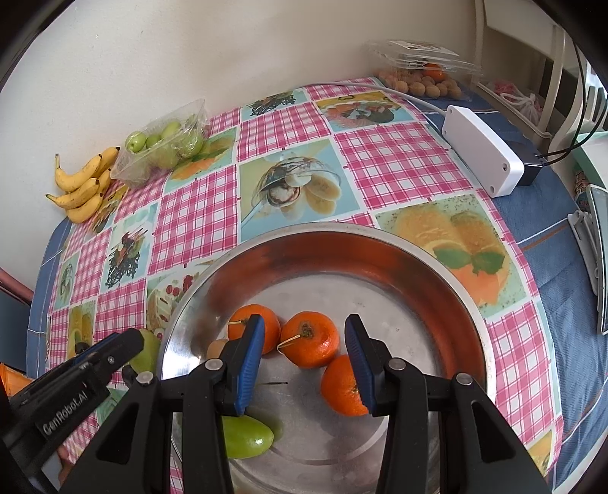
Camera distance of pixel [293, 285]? 17.9 cm
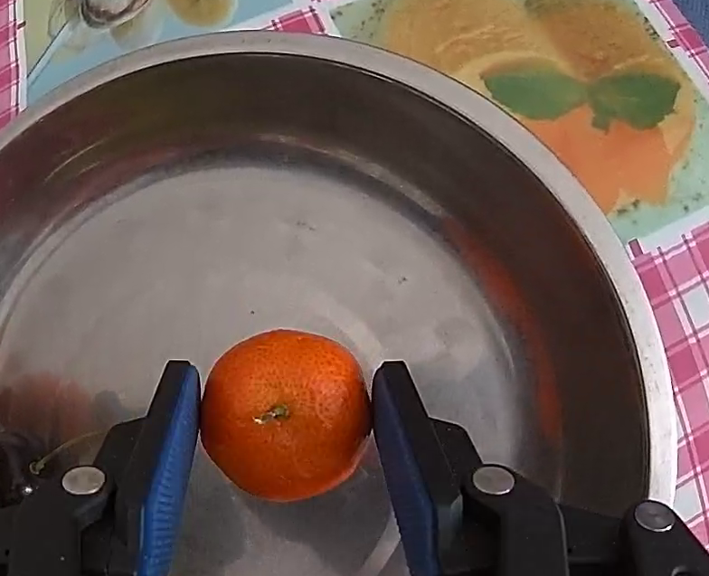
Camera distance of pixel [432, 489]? 8.2 cm
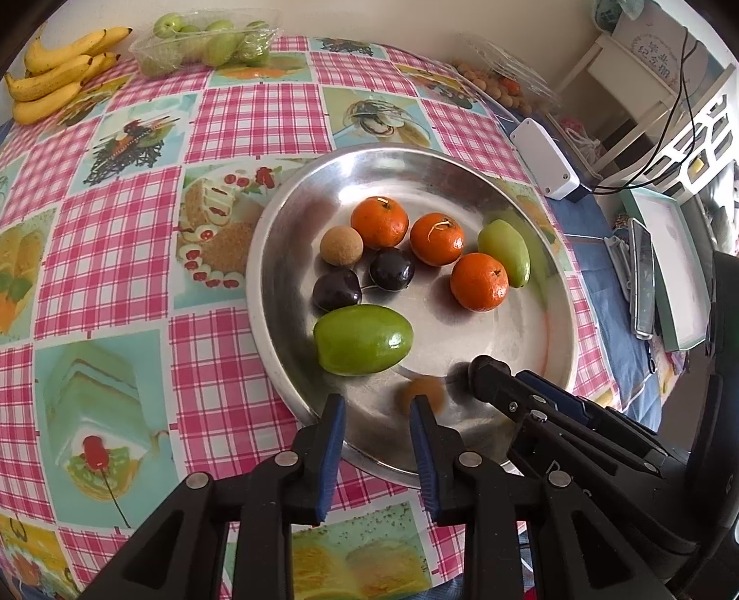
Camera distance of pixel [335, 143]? 23.1 cm
